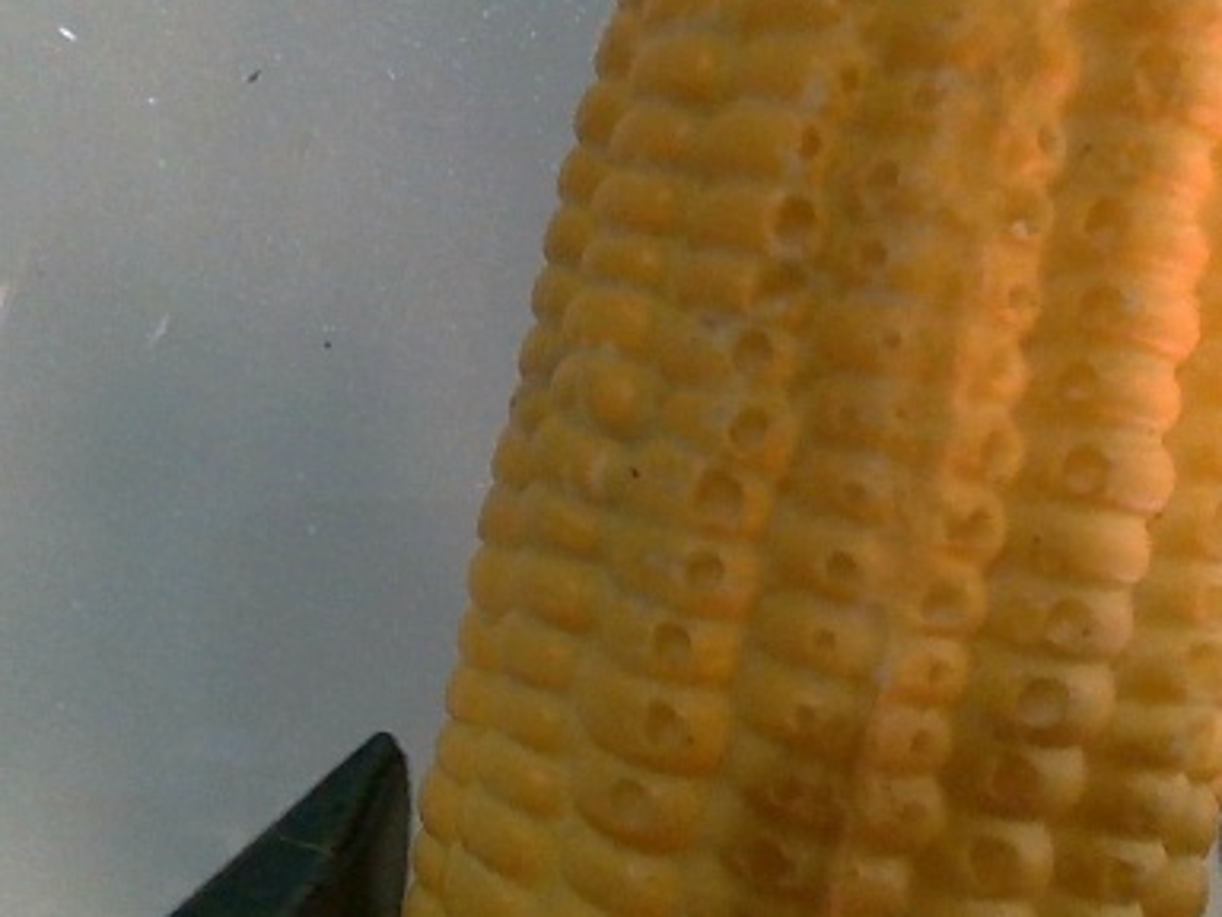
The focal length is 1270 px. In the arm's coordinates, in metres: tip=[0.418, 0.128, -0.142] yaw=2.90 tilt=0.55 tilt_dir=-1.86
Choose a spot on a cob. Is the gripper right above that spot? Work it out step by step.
Cob: at (905, 523)
Going straight down, the gripper lands at: (813, 789)
Gap right in the picture ≈ 0.000 m
Gap up in the picture ≈ 0.021 m
Picture right, in the arm's axes = (cos(yaw), sin(yaw)) = (cos(2.90), sin(2.90)) = (-0.971, 0.239)
Picture up, in the arm's axes = (-sin(yaw), cos(yaw)) = (-0.239, -0.971)
Move = gap right × picture right + gap up × picture up = 0.000 × (-0.971, 0.239) + 0.021 × (-0.239, -0.971) = (-0.005, -0.020) m
Goal = tip + move = (0.418, 0.128) + (-0.005, -0.020) = (0.413, 0.108) m
Length of the move = √((-0.005)² + (-0.020)²) = 0.021 m
Lined up (within 0.02 m)? 0.021 ≥ 0.02, so no
